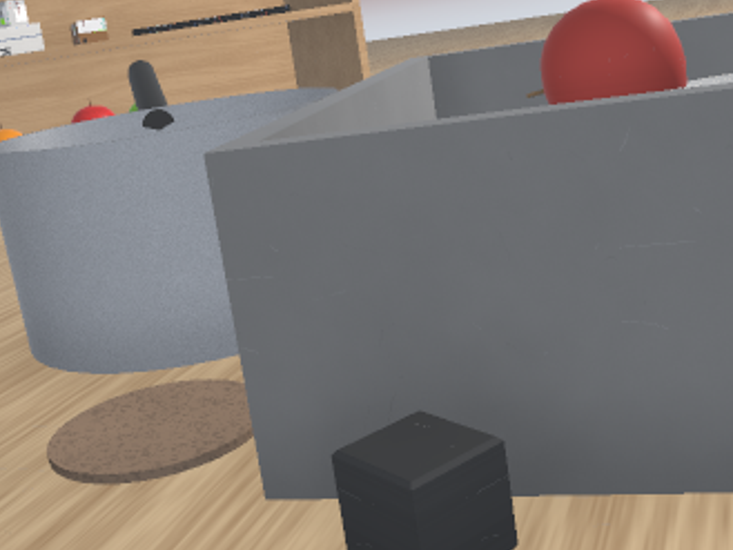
In camera coordinates, the coaster @ 152,433 has a depth of 40.1cm.
In camera coordinates, the pot @ 125,230 has a depth of 46.7cm.
In camera coordinates, pixel 350,504 has a depth of 28.8cm.
In camera coordinates, the cube @ 426,502 has a depth of 26.6cm.
In camera coordinates, pixel 595,163 has a depth of 28.5cm.
In camera coordinates, pixel 299,506 has a depth of 33.4cm.
Pixel 341,399 has a depth from the camera of 32.5cm.
In camera coordinates, pixel 442,344 has a depth of 31.1cm.
